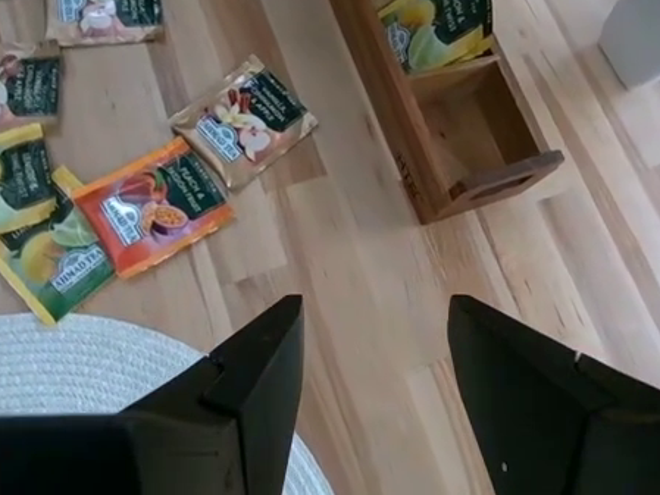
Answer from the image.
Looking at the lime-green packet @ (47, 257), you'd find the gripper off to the right in this shot.
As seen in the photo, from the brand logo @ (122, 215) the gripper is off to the right.
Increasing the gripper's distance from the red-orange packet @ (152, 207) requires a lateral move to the right.
